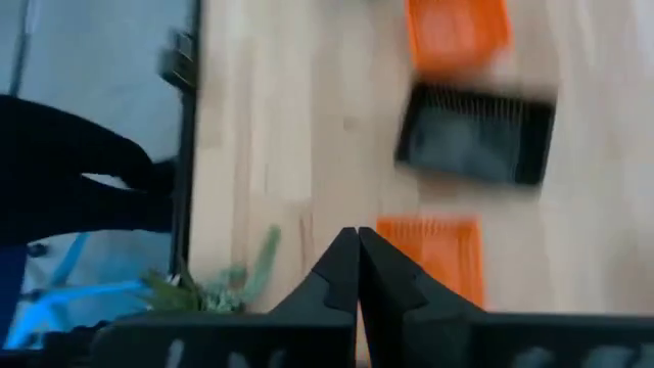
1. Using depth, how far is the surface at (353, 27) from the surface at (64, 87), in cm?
203.7 cm
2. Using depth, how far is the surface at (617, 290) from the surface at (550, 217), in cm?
9.4 cm
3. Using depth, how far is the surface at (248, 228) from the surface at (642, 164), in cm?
47.4 cm
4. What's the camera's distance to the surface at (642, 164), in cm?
36.6 cm
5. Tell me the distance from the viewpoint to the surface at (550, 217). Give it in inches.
14.6 in
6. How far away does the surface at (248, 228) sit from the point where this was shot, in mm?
440 mm
